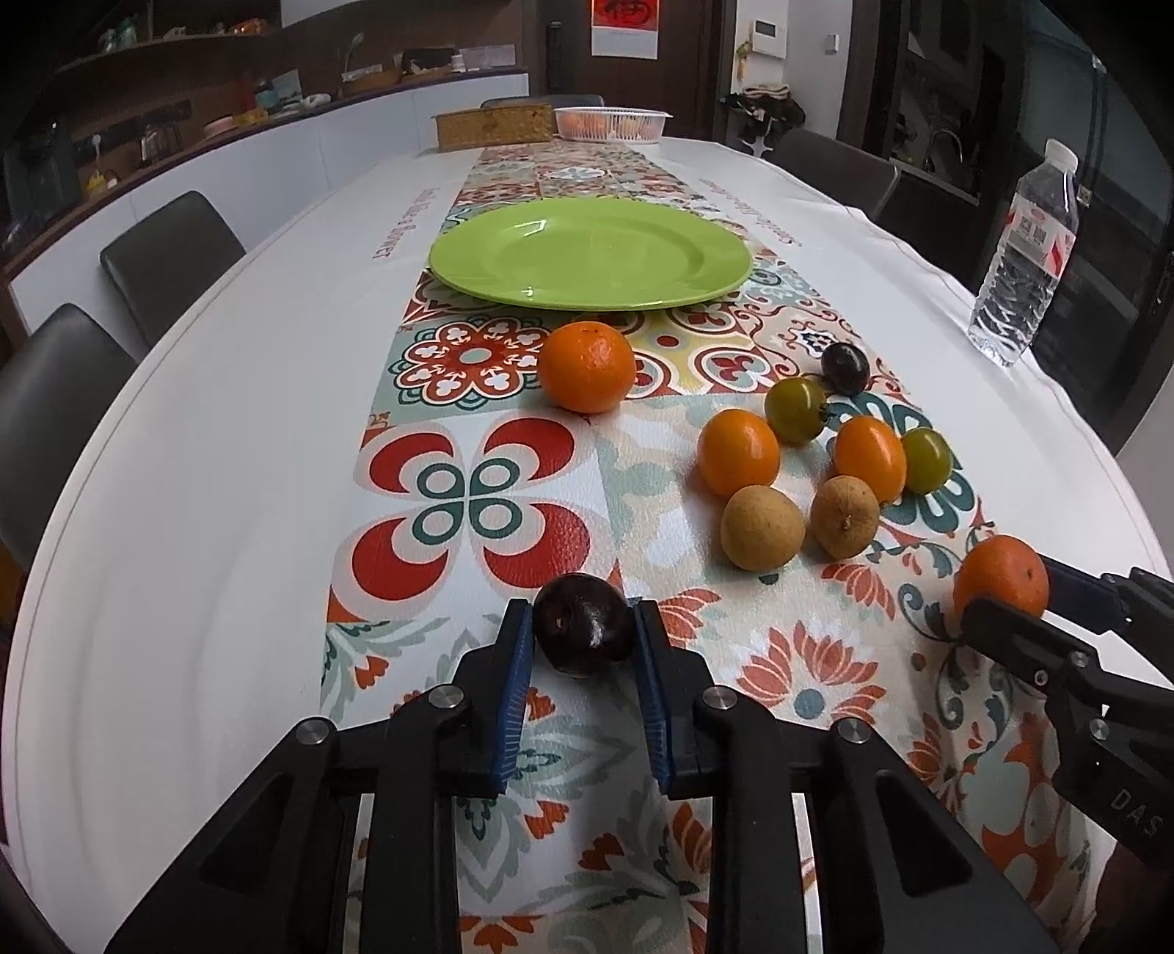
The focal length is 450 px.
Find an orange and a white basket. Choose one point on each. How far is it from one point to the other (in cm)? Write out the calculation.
Orange: at (585, 359), depth ≈ 16.5 cm
White basket: at (585, 124), depth ≈ 72.3 cm
Difference in the image plane ≈ 75.0 cm
Depth difference = 72.3 − 16.5 = 55.8 cm
Straight-line distance = √(difference in the image plane² + depth difference²) = √(75.0² + 55.8²) = 93.5 cm
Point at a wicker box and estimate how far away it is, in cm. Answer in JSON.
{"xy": [532, 120], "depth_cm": 71.2}
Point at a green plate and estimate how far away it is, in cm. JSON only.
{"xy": [601, 253], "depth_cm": 28.9}
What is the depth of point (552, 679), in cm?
12.2
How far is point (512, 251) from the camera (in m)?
0.290
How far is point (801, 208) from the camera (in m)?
0.459
